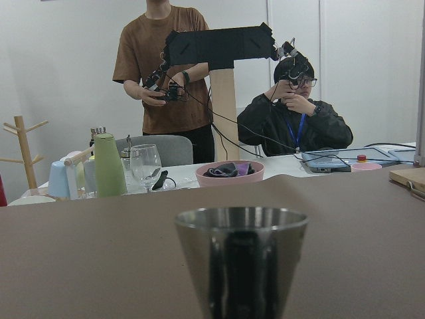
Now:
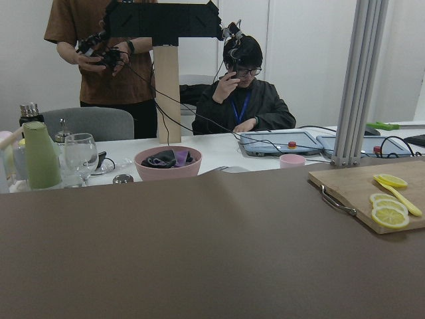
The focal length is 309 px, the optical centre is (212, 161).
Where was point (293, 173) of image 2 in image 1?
[370, 174]
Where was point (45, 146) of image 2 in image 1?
[113, 155]
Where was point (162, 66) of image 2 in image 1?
[219, 88]
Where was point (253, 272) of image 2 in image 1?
[342, 262]
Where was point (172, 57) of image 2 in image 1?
[229, 79]
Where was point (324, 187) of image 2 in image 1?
[412, 182]
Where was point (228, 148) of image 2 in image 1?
[289, 167]
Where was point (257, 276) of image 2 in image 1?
[347, 265]
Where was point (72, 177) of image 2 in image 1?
[136, 187]
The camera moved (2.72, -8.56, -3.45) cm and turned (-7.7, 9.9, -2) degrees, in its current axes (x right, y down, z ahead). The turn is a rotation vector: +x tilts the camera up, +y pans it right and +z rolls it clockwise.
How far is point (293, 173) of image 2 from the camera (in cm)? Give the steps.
Match in image 1: (370, 174)
Lens distortion: small
With the camera's turn undone = (370, 174) rotated by (7.7, -9.9, 2) degrees = (308, 137)
Parallax in y = 137 − 173 = -36 px
Pixels from centre = 137 − 161 = -24 px
Depth = (focal length × move down − pixels from centre × move ahead) ÷ parallax = (309 × (-8.56) − (-24) × (-3.45)) ÷ (-36) = (-2645.04 − 82.8) ÷ (-36) = -2727.84 ÷ (-36) = 75.8 cm
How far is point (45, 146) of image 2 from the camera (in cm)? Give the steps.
Match in image 1: (113, 155)
Lens distortion: small
With the camera's turn undone = (113, 155) rotated by (7.7, -9.9, 2) degrees = (49, 106)
Parallax in y = 106 − 146 = -40 px
Pixels from centre = 106 − 161 = -55 px
Depth = (focal length × move down − pixels from centre × move ahead) ÷ parallax = (309 × (-8.56) − (-55) × (-3.45)) ÷ (-40) = (-2645.04 − 189.75) ÷ (-40) = -2834.79 ÷ (-40) = 70.9 cm
